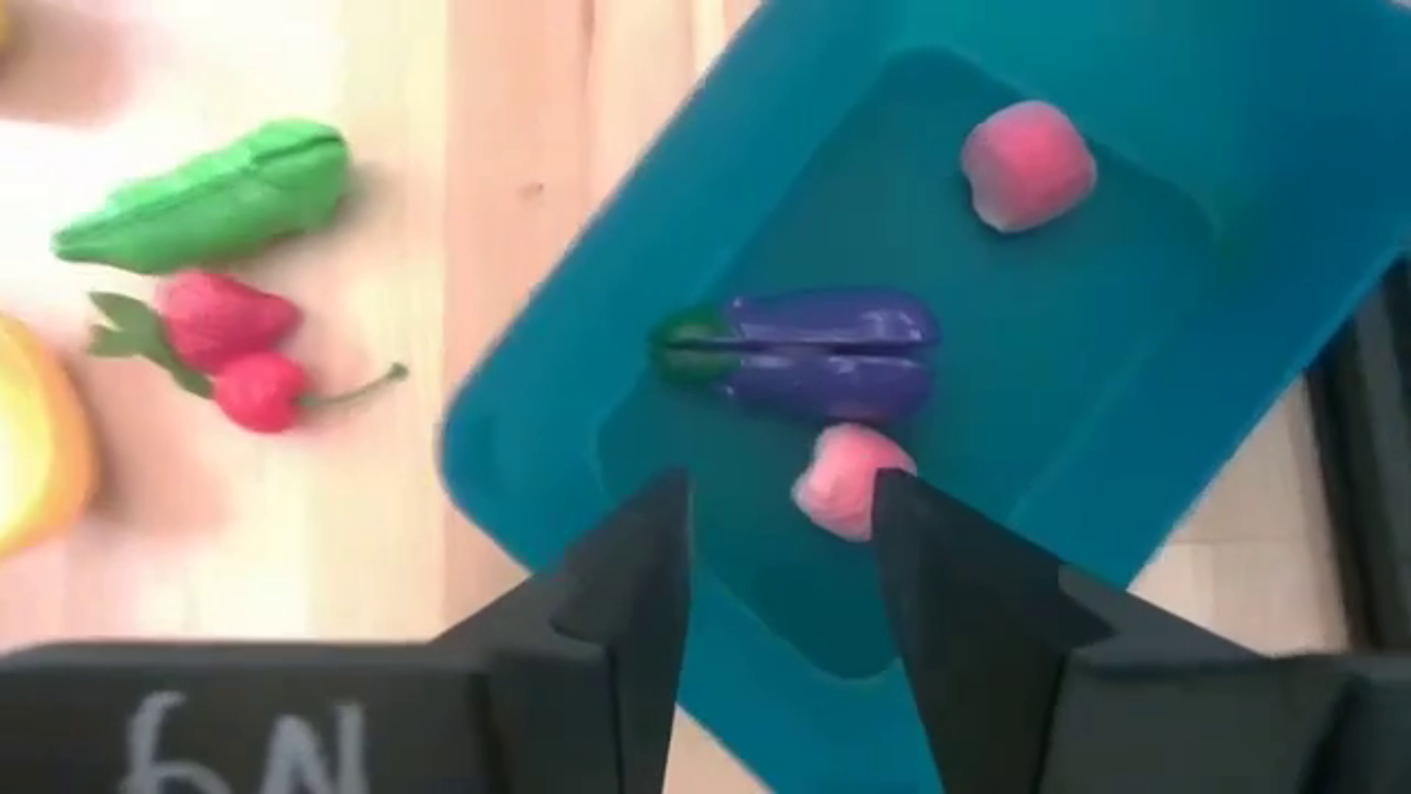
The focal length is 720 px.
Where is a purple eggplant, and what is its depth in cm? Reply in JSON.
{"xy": [821, 351], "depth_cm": 18.0}
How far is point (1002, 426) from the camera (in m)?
0.197
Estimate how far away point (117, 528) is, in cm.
24.2
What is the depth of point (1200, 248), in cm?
19.3
